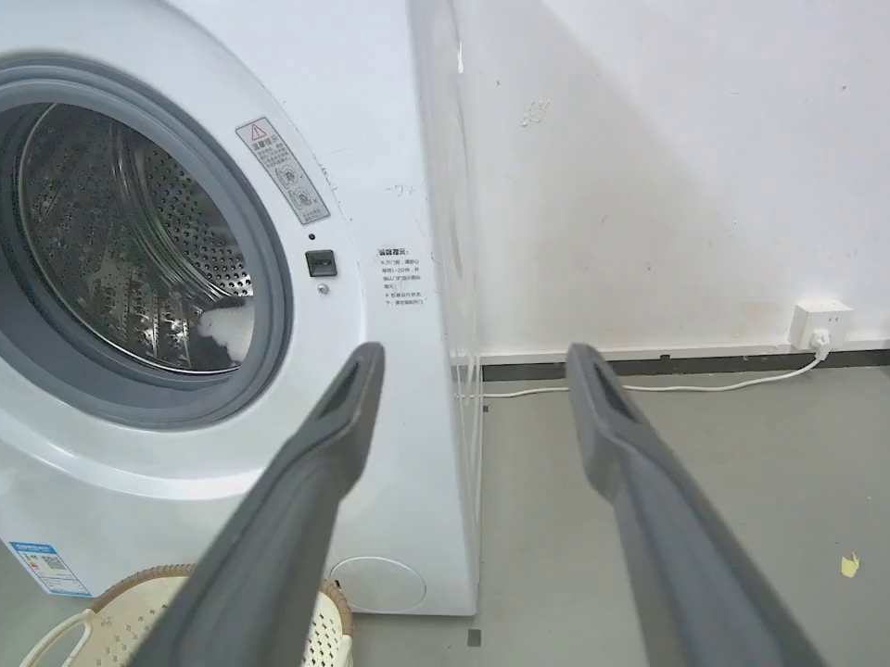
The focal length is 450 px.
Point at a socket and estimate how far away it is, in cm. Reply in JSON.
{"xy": [817, 313], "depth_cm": 87.0}
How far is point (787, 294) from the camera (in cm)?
88.3
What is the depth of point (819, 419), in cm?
82.4
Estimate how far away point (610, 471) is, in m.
0.086
